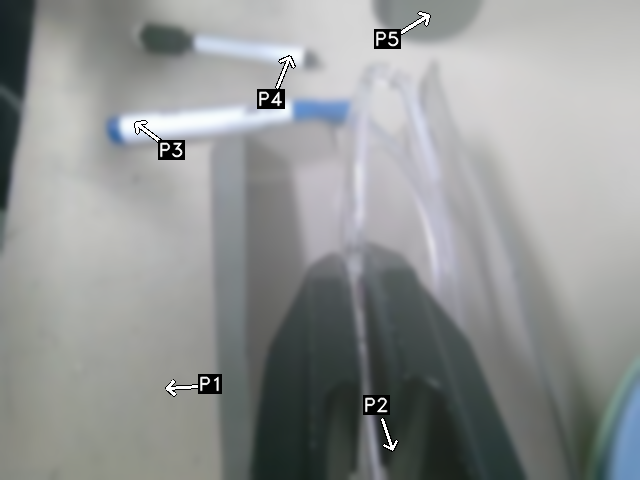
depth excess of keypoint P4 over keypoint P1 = 54 mm
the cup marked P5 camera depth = 195 mm
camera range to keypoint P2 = 65 mm
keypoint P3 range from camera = 199 mm
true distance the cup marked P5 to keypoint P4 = 74 mm
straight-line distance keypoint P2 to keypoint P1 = 120 mm
